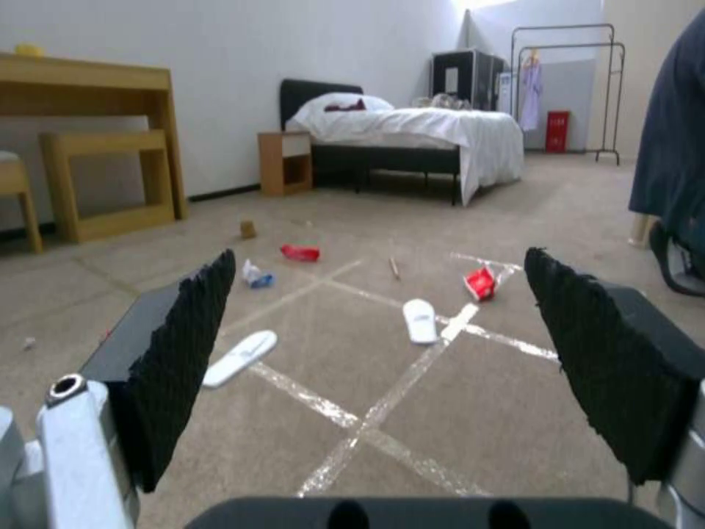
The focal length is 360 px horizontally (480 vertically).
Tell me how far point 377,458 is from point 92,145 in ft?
7.62

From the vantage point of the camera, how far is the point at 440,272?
1.58m

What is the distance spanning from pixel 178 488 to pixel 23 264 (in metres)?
1.80

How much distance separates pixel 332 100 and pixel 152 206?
1922mm

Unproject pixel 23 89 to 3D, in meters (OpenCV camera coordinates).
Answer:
(-1.912, -0.769, 2.069)

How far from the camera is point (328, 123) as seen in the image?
3419 mm

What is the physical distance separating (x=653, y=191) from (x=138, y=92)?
9.456 ft

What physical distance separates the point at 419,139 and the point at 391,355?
82.28 inches

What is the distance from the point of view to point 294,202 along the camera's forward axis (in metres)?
3.04

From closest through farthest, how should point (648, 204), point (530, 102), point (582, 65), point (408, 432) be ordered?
point (408, 432) → point (648, 204) → point (530, 102) → point (582, 65)

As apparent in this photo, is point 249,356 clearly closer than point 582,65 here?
Yes

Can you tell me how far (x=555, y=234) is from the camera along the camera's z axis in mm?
2077

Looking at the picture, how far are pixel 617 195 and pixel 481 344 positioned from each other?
8.964ft

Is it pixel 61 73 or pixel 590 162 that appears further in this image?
pixel 590 162

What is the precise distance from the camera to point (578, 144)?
19.694 feet

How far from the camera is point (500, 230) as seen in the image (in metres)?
2.16

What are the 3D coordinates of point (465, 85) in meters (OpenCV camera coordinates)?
(1.829, -2.219, 5.853)

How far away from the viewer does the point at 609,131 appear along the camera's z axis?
5469mm

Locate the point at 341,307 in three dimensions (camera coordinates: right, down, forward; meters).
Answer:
(-0.046, 0.115, 1.323)

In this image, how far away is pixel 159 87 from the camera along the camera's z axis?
2.39 metres

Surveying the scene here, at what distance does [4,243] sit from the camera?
7.116 feet

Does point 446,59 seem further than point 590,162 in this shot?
Yes

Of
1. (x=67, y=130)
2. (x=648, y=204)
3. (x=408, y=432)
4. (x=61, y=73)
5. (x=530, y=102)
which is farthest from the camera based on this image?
(x=530, y=102)
